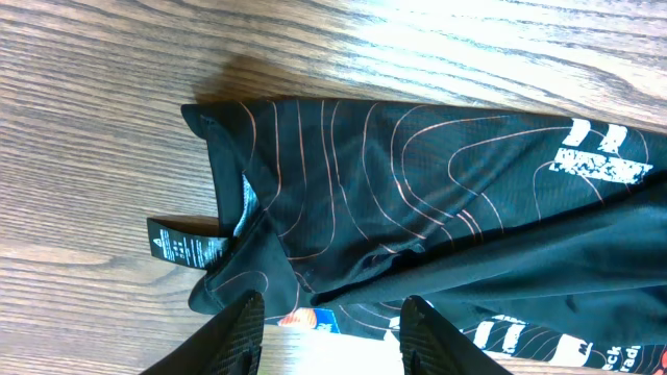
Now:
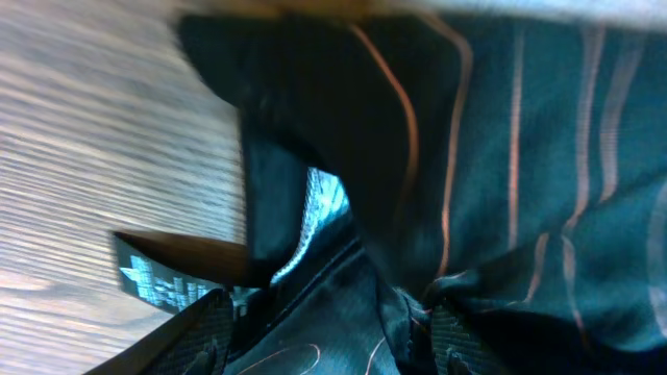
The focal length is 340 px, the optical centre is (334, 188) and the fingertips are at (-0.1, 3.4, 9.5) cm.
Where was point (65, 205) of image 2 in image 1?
[124, 206]
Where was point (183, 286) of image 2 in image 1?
[188, 242]
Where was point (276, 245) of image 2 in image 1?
[233, 215]
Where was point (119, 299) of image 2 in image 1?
[151, 263]
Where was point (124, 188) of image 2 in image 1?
[156, 192]
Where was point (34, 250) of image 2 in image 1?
[104, 235]
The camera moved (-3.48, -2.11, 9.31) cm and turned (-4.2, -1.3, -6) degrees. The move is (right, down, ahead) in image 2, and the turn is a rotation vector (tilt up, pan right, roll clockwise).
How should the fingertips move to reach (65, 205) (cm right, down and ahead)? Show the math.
Match in image 1: (124, 206)
Lens distortion: small
Without the rotation = (124, 206) rotated by (4.2, 1.3, 6) degrees = (135, 160)
Disparity in x = 135 - 65 = 70 px
Pixels from centre = 135 - 334 = -199 px
Depth = (focal length * move right - pixels from centre * move ahead) / disparity = (340 * (-3.48) - (-199) * 9.31) / 70 = (-1183.2 - (-1852.69)) / 70 = 669.49 / 70 = 9.6 cm
Right of the camera = (x - centre x) * depth / focal length = (65 - 334) * 9.6 / 340 = -7.6 cm
Down from the camera = (y - centre y) * depth / focal length = (205 - 188) * 9.6 / 340 = 0.5 cm
From the fingertips = (right, down, depth) - fingertips = (-7.6, 0.5, 9.6) - (-0.1, 3.4, 9.5) = (-7.5, -2.9, 0.1) cm
Would closing now pinch that exact spot? no
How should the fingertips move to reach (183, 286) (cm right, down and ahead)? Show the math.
Match in image 1: (188, 242)
Lens distortion: small
Without the rotation = (188, 242) rotated by (4.2, 1.3, 6) degrees = (195, 202)
Disparity in y = 202 - 286 = -84 px
Pixels from centre = 202 - 188 = 14 px
Depth = (focal length * move down - pixels from centre * move ahead) / disparity = (340 * (-2.11) - 14 * 9.31) / (-84) = (-717.4 - 130.34) / (-84) = -847.74 / (-84) = 10.1 cm
Right of the camera = (x - centre x) * depth / focal length = (183 - 334) * 10.1 / 340 = -4.5 cm
Down from the camera = (y - centre y) * depth / focal length = (286 - 188) * 10.1 / 340 = 2.9 cm
From the fingertips = (right, down, depth) - fingertips = (-4.5, 2.9, 10.1) - (-0.1, 3.4, 9.5) = (-4.4, -0.5, 0.6) cm
Would closing now pinch that exact spot? maybe
